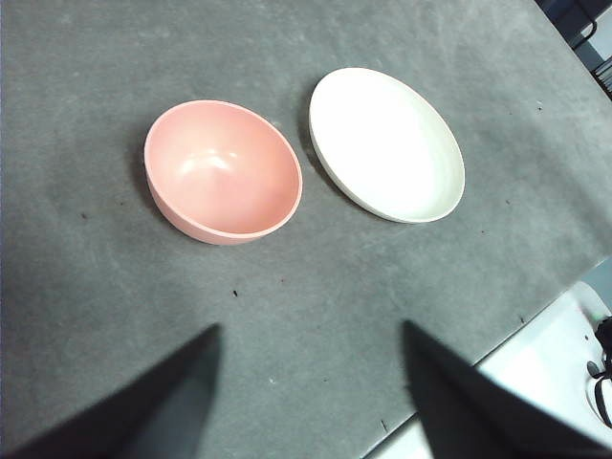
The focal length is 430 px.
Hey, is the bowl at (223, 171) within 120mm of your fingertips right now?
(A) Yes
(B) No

B

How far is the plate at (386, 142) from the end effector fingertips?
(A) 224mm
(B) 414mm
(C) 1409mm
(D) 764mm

B

